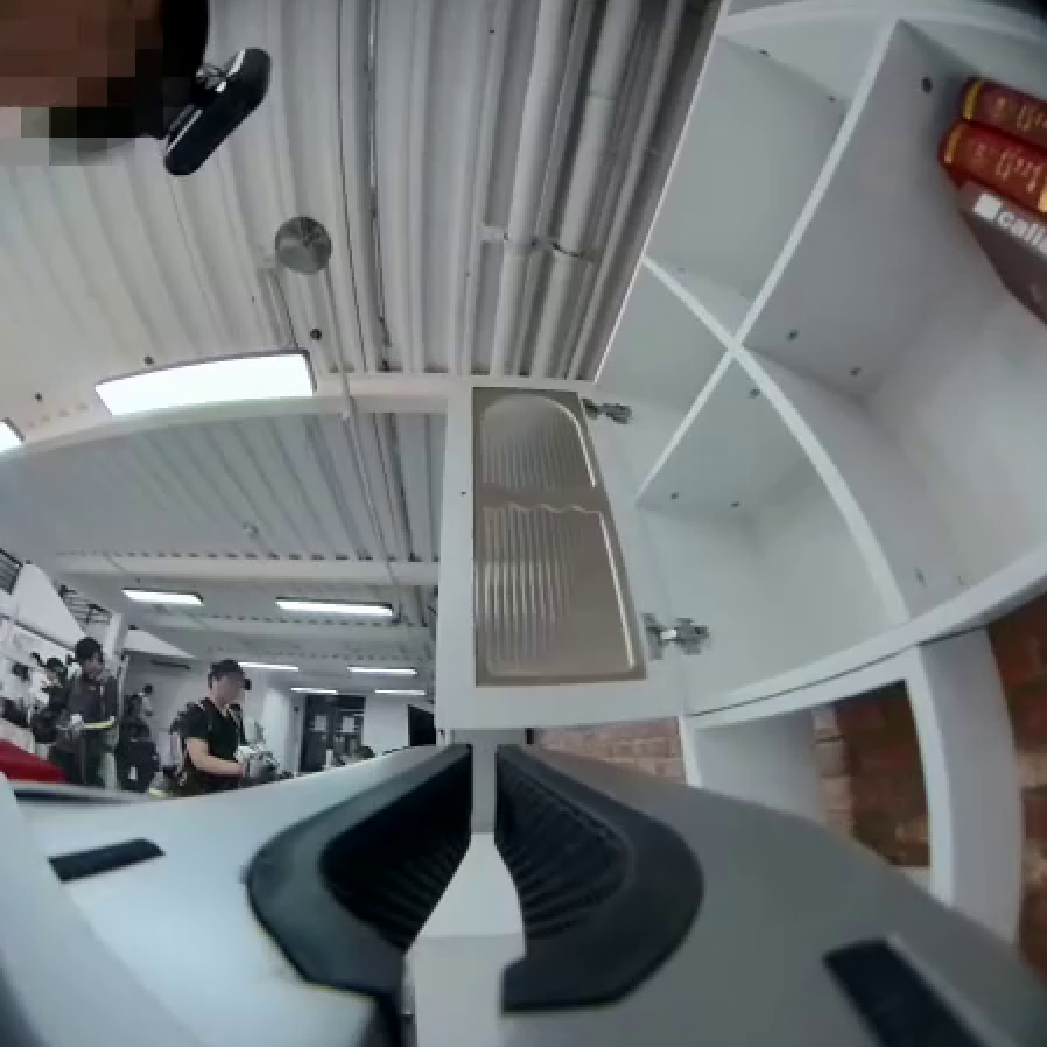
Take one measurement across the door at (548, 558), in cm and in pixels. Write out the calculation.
Real span ≈ 29.6 cm
Edge pixels: (441, 558), (651, 558)
Span in pixels = 651 − 441 = 210 px
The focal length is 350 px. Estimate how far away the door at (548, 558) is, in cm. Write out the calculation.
Distance from the camera = focal length × real span ÷ span in pixels = 350 × 29.6 ÷ 210 = 49.3 cm
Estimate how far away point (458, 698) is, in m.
0.38
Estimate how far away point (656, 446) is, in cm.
59.4
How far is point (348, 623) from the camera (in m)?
4.31
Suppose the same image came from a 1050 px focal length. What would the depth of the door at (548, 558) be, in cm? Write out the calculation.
Distance from the camera = focal length × real span ÷ span in pixels = 1050 × 29.6 ÷ 210 = 148.0 cm
